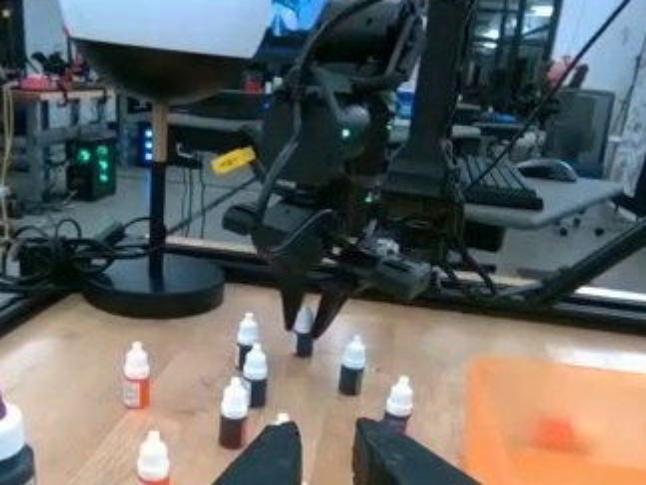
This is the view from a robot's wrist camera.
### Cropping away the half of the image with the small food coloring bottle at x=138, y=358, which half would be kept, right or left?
Right.

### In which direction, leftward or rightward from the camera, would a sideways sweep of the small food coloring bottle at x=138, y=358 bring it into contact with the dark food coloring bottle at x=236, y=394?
Rightward.

